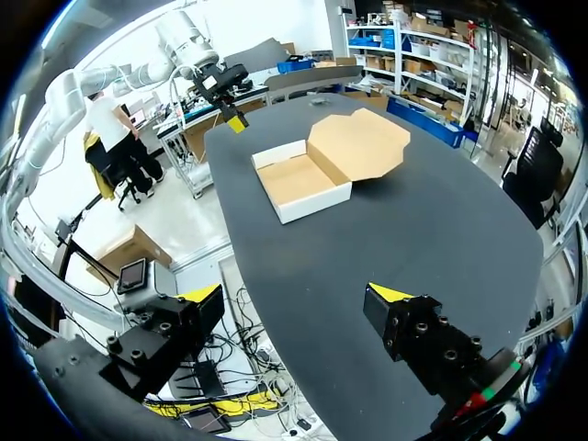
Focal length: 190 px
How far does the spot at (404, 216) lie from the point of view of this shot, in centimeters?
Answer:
Looks like 31.8 cm.
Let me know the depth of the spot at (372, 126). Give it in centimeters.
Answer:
Close to 38.5 cm.
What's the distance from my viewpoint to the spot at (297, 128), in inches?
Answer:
Depth: 23.4 in.
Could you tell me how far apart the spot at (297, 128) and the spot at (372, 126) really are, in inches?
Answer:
11.3 in or so.
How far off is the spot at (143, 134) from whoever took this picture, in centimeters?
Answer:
Depth: 221.3 cm.
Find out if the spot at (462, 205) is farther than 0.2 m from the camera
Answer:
Yes
